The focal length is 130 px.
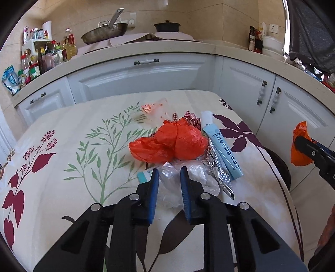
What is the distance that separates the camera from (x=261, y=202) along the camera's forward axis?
0.401ft

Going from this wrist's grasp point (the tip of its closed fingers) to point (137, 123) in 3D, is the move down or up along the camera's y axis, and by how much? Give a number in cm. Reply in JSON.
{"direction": "up", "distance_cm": 6.9}

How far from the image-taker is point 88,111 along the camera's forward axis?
1.050 feet

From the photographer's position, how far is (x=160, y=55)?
1.743 feet

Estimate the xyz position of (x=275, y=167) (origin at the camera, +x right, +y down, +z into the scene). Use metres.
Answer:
(0.182, 0.047, 0.159)

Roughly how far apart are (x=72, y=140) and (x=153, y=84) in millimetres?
513

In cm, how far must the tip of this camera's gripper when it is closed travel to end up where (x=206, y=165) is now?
4.4

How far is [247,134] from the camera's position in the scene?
0.734 ft

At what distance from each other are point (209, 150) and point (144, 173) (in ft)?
0.293

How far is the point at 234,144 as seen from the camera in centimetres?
20.5

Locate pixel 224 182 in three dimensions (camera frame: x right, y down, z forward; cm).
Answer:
(6.3, 4.7, 13.1)

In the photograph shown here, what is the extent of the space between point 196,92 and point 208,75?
0.423 metres

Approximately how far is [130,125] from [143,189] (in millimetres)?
185

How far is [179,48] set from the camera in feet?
1.709

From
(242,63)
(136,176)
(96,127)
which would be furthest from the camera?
(242,63)

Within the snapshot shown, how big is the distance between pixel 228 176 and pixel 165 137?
8.9 cm

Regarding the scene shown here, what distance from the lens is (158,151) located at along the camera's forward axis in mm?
152

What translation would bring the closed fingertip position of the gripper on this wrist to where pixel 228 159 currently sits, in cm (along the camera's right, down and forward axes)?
(7.7, -1.0, 2.2)

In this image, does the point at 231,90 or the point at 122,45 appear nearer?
the point at 122,45

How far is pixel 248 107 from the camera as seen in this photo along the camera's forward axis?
0.547 m

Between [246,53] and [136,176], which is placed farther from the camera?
[246,53]

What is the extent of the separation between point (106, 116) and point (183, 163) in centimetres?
24.1

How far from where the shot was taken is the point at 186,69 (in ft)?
2.062

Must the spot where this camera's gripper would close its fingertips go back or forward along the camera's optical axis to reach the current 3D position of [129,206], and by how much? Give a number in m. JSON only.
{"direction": "back", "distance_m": 0.063}

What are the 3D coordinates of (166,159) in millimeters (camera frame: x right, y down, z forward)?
(-3, 23, 155)

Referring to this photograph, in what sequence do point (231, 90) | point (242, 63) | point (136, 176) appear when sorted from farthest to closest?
point (231, 90), point (242, 63), point (136, 176)
